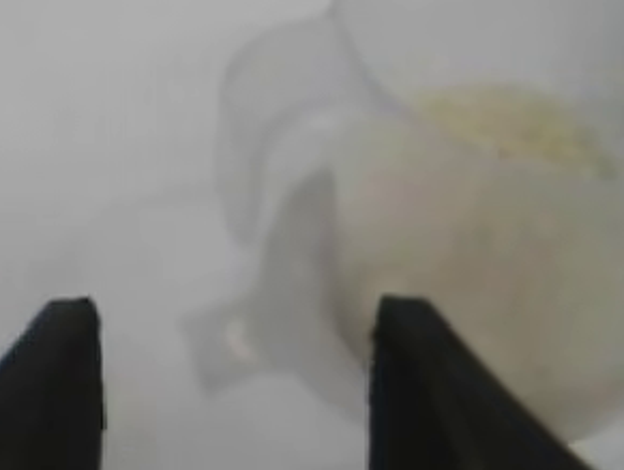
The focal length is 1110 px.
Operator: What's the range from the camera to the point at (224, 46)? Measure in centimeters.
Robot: 26.2
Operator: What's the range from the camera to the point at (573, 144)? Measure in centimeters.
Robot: 24.7
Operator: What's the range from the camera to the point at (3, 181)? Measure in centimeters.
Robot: 23.2
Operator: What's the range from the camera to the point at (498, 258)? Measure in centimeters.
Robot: 22.7
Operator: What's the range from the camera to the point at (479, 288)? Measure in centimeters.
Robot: 22.2
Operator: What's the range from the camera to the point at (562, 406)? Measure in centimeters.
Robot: 20.6
